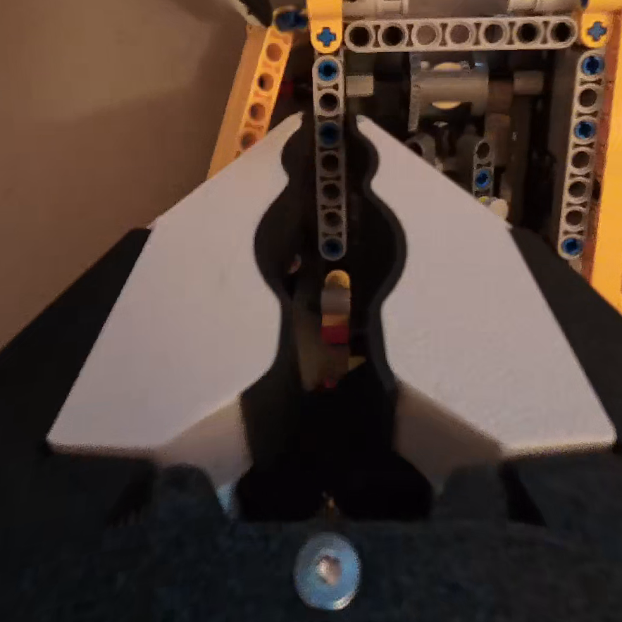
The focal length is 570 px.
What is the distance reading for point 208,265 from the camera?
9.0 cm

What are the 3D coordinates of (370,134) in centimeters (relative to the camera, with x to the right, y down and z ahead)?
(1.3, -4.0, 11.7)

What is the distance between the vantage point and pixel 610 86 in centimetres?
12.4

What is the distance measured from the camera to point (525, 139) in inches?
5.93

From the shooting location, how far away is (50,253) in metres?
0.207

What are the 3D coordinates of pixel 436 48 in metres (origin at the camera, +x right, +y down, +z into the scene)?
(0.031, -0.065, 0.125)

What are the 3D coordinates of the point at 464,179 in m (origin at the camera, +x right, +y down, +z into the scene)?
(0.043, -0.039, 0.151)

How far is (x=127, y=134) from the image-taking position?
18.2 cm

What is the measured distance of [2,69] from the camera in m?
0.172

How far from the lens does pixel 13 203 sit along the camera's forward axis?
7.77 inches

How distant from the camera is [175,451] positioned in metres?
0.070

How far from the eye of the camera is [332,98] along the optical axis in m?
0.135
